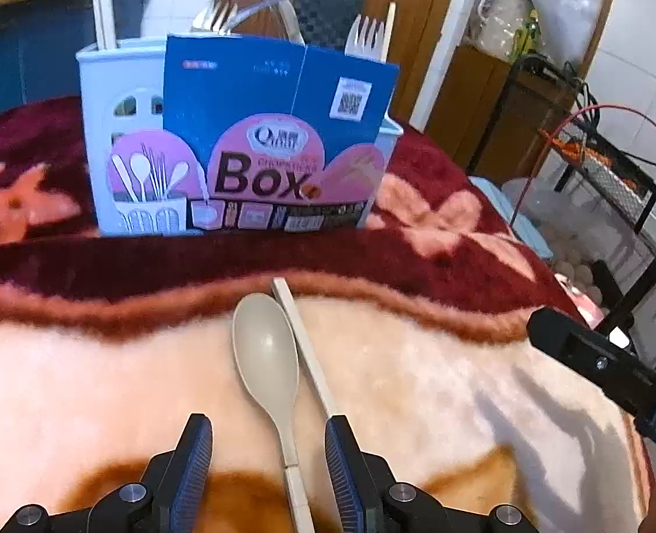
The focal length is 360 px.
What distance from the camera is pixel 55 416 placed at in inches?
4.07

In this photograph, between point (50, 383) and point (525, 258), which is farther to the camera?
point (525, 258)

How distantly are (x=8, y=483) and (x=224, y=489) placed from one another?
90mm

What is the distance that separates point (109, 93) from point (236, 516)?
19.6cm

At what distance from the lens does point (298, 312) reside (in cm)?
17.1

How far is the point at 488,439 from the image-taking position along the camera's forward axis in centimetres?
15.5

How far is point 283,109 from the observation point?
17.0 cm

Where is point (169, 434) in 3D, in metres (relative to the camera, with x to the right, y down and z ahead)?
(-0.060, 0.063, 0.117)

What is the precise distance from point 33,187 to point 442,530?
1.015 feet

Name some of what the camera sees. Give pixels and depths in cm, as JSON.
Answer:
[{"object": "pale chopstick", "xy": [305, 346], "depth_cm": 15.8}, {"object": "beige spoon", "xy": [268, 357], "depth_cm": 14.8}, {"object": "light-blue utensil box", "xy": [117, 125], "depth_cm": 15.0}]

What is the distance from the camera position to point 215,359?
146 mm

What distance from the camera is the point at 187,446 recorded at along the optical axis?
0.086 m

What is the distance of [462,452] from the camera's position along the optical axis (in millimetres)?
146

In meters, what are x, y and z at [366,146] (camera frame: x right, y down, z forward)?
(0.025, -0.072, 0.207)

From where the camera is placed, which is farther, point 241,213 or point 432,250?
point 432,250

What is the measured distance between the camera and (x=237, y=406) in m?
0.133

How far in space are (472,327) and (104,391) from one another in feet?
0.673
